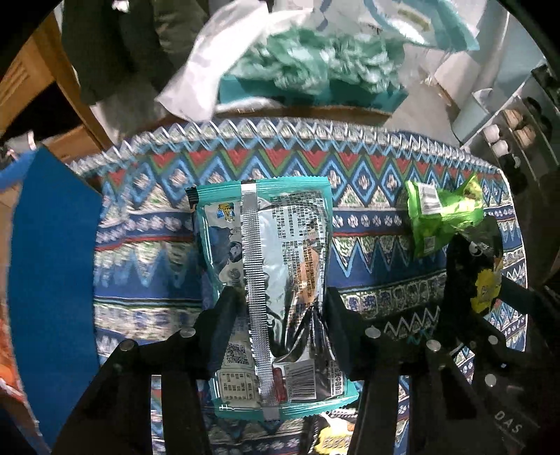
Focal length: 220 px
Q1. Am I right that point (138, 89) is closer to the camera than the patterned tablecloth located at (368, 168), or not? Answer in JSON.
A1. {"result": false}

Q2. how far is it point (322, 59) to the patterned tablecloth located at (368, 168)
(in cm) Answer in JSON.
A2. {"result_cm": 16.5}

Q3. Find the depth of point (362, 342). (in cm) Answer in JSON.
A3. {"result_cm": 7.2}

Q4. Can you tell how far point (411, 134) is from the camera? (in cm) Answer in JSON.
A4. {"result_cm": 21.3}

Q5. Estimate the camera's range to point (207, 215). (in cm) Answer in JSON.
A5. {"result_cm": 13.5}

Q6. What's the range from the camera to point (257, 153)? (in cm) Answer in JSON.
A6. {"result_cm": 18.9}

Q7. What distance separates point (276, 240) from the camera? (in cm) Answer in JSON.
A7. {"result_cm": 12.0}

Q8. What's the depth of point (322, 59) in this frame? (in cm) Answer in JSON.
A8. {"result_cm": 20.8}

